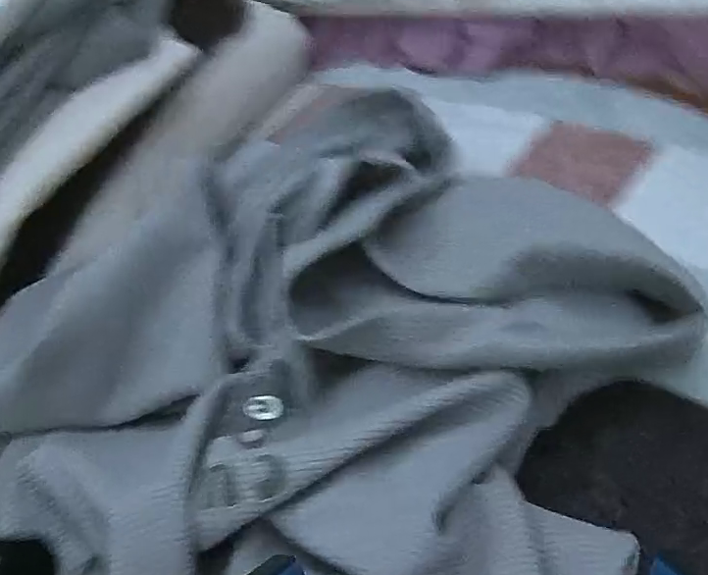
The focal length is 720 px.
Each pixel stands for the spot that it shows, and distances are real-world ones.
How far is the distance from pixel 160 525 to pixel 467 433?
0.322 feet

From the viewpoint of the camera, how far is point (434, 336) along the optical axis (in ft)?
0.81

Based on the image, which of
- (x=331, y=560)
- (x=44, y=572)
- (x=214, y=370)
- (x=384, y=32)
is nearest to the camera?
(x=331, y=560)

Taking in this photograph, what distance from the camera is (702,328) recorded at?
22.5 centimetres

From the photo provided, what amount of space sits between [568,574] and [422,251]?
0.451 ft

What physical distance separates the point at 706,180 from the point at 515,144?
4.22 inches

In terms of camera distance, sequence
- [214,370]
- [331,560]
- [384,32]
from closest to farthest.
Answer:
[331,560] < [214,370] < [384,32]

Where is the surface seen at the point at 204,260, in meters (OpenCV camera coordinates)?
(-0.063, -0.012, 0.302)

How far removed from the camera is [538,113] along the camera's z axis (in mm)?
386

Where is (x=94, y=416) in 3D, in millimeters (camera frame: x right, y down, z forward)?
(-107, 49, 281)

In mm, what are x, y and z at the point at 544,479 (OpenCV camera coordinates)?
(65, 65, 237)

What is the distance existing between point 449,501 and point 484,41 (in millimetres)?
328

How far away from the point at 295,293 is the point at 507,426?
0.10 m

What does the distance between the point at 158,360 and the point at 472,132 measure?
8.47 inches

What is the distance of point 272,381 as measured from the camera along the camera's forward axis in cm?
25.2

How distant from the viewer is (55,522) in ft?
0.80

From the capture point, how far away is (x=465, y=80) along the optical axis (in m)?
0.44

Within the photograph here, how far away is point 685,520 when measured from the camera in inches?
7.97

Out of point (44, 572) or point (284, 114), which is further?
point (284, 114)

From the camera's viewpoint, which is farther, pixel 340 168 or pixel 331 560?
pixel 340 168

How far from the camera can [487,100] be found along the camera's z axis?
0.41m

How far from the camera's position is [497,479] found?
0.662ft

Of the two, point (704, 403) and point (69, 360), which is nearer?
point (704, 403)
